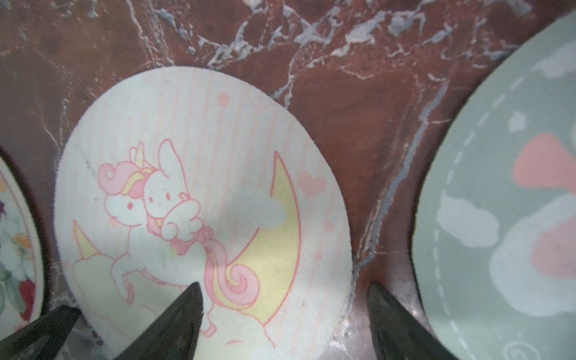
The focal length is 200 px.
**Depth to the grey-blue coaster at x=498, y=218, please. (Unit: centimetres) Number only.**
8.2

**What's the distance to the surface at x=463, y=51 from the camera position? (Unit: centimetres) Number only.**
8.0

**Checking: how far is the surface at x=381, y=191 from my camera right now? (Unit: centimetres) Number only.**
9.2

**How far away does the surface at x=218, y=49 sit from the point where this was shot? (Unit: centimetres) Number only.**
9.9

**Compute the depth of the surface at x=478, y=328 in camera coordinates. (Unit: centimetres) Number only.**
8.8

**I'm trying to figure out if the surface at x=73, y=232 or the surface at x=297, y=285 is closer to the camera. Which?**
surface at x=297, y=285

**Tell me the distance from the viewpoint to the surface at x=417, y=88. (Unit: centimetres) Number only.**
8.5

